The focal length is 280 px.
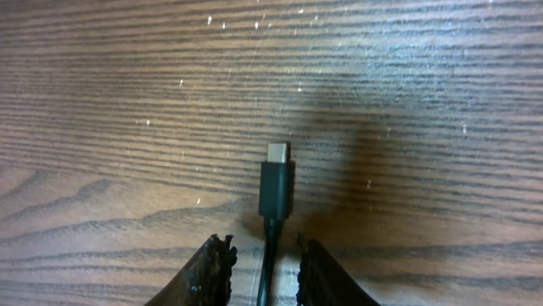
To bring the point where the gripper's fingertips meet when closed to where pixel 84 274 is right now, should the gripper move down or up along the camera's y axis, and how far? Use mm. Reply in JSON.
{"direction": "down", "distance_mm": 30}

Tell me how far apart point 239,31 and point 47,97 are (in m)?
0.110

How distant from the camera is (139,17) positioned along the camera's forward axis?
11.9 cm

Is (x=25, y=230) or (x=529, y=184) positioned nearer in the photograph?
(x=529, y=184)

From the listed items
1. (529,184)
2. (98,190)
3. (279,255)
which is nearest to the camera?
(529,184)

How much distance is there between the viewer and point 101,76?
0.128 m

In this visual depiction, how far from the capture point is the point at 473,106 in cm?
8.5

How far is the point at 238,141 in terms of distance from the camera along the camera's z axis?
4.34 inches

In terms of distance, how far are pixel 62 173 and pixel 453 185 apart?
0.176m

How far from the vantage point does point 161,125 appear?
12.1cm

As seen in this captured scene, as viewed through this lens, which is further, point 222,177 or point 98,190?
point 98,190

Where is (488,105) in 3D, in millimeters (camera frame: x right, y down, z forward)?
(68, -14, 84)

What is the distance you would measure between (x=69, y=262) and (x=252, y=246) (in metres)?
0.107

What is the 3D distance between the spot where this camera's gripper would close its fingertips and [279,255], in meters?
0.016

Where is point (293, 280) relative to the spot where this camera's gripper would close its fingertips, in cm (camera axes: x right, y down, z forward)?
(1.0, 1.6, 1.4)

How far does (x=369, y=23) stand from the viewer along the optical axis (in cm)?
9.2

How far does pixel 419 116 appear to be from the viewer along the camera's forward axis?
0.296ft

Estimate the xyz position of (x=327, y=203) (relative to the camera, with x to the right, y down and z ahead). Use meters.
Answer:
(0.022, 0.019, 0.102)

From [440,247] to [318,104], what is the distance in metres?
0.064

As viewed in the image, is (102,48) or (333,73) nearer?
(333,73)

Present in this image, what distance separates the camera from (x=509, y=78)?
0.082 metres

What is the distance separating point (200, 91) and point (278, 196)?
54 mm

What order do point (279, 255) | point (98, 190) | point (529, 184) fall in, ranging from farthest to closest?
point (98, 190) → point (279, 255) → point (529, 184)

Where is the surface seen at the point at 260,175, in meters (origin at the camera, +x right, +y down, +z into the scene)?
(-0.003, 0.009, 0.108)

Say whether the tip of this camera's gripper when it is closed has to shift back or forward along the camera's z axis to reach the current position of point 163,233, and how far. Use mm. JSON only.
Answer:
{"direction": "forward", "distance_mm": 31}

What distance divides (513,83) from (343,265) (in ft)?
0.263

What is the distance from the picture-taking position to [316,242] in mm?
88
